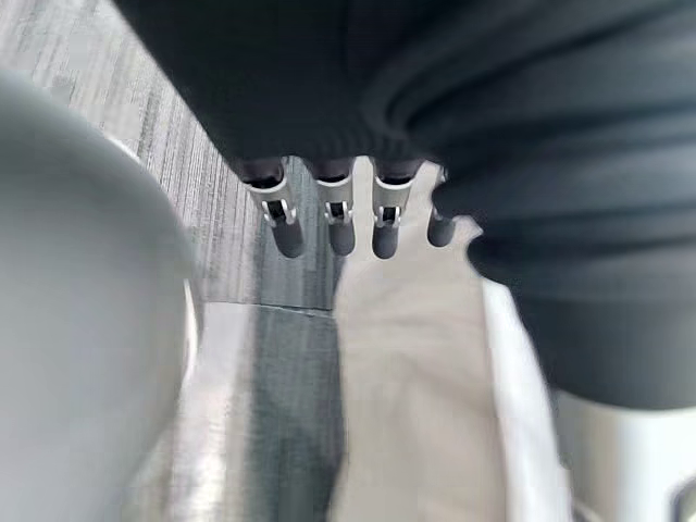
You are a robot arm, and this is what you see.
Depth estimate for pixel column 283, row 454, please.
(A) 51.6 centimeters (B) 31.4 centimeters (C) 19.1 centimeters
A
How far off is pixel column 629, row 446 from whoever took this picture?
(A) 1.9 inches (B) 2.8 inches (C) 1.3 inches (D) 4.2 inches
B
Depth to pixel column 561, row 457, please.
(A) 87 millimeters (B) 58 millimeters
A
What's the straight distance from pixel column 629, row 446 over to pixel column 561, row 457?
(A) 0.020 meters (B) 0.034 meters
A
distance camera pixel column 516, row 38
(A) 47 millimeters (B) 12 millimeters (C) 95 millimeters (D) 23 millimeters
A
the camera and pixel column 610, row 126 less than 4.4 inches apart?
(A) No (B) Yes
B
